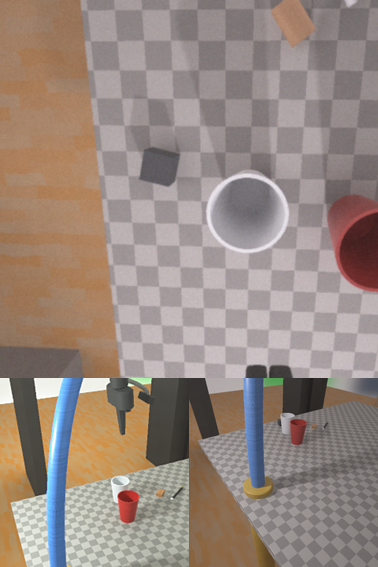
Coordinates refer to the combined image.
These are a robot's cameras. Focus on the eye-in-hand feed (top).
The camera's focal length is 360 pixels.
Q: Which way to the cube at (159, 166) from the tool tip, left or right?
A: left
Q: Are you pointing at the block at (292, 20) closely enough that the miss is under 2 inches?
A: no
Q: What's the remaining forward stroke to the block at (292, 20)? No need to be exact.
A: 27 centimeters in the pointing direction.
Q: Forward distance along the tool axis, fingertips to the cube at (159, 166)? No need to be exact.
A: 25 centimeters from the fingertips.
